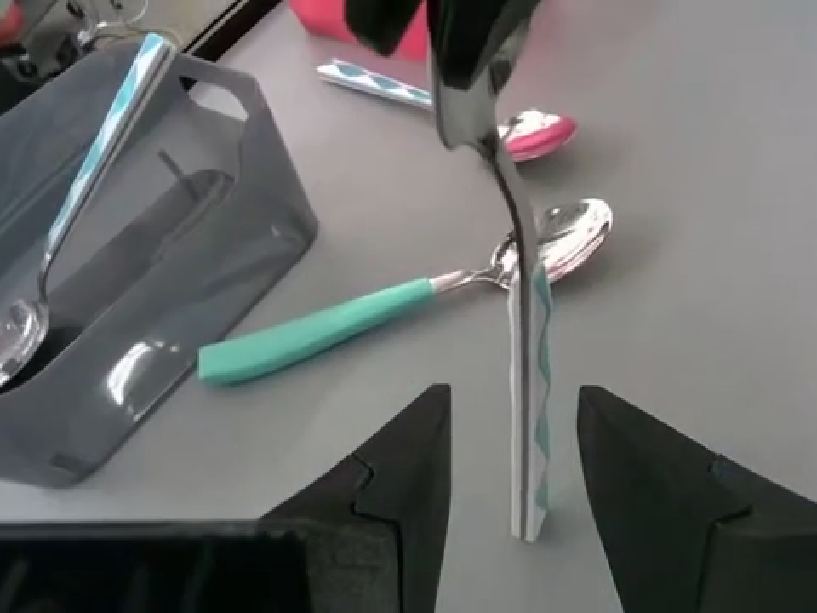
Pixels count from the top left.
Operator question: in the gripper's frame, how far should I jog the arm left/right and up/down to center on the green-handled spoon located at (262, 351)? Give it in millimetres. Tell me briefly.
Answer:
Go 100 mm to the left and 44 mm down.
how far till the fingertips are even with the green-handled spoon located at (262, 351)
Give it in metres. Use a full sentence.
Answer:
The remaining forward travel before the fingers are even with the green-handled spoon located at (262, 351) is 0.13 m.
